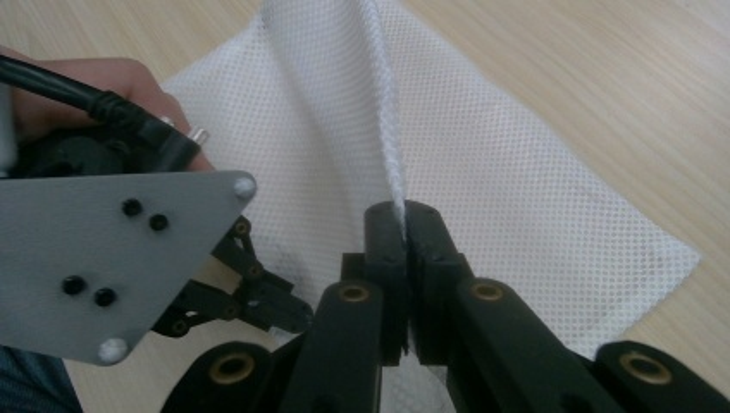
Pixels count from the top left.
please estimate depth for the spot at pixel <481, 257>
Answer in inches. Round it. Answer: 9 inches
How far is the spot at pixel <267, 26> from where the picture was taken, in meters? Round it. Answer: 0.27 meters
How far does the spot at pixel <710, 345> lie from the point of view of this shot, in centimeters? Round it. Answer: 20 centimeters
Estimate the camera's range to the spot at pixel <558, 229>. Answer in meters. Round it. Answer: 0.23 meters
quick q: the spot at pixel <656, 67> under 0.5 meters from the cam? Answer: yes
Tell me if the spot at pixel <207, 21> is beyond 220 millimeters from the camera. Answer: yes
